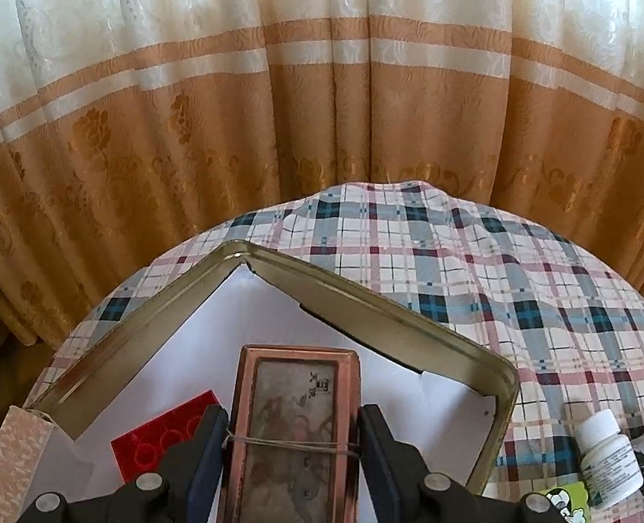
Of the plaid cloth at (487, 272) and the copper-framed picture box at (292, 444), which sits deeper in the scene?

the plaid cloth

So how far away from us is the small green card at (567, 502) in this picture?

about 11.1 cm

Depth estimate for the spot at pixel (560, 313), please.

about 23.4 cm

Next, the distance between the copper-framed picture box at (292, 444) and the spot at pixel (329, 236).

about 21.2 cm

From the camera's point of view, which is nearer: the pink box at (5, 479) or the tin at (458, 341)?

the pink box

